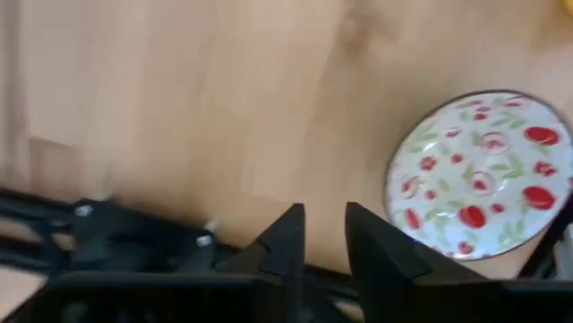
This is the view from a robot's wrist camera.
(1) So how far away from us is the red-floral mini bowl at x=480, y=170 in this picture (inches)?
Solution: 9.2 inches
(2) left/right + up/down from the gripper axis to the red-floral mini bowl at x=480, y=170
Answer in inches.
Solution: 5.7 inches to the right / 1.1 inches down
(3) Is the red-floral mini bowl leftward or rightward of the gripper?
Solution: right
